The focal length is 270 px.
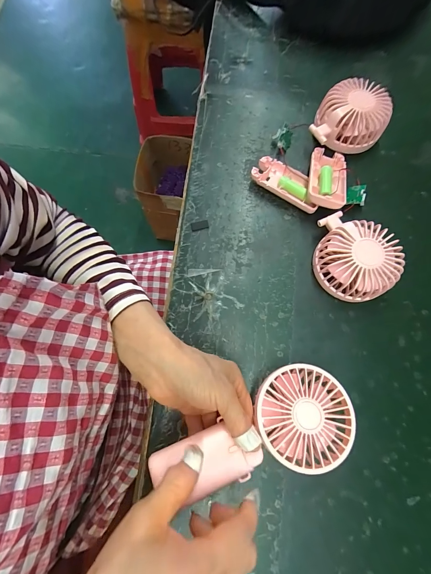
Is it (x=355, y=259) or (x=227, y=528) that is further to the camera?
(x=355, y=259)

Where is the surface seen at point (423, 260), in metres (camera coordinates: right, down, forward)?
(0.260, -0.033, 0.334)

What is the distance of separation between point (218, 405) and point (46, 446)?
0.124 m

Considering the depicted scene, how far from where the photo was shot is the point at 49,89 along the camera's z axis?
124.1 cm

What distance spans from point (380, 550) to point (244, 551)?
17.4cm

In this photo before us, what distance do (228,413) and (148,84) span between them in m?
0.991

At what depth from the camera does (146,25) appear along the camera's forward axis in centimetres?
73.0

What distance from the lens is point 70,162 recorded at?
4.034ft

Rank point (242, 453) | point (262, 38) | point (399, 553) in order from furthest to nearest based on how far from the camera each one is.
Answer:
point (262, 38) → point (399, 553) → point (242, 453)

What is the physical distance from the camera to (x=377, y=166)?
1.186 ft

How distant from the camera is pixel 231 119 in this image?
383mm

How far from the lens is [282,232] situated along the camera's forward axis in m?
0.339

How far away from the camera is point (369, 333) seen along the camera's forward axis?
0.309m

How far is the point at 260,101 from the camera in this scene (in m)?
0.395

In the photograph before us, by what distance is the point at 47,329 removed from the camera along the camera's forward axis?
0.188 m

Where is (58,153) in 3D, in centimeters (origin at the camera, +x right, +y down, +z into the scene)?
(-73.1, -61.9, 124.3)

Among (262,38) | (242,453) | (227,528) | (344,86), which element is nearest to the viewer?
(227,528)

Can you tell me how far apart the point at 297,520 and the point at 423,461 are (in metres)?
0.142

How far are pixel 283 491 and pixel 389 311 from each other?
22.7 cm

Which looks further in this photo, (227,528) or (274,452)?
(274,452)

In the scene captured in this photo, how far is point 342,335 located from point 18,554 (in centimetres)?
32.2

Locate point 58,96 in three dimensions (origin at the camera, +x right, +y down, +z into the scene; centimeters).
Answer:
(-72.2, -87.5, 123.1)

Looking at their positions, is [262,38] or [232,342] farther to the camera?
[262,38]
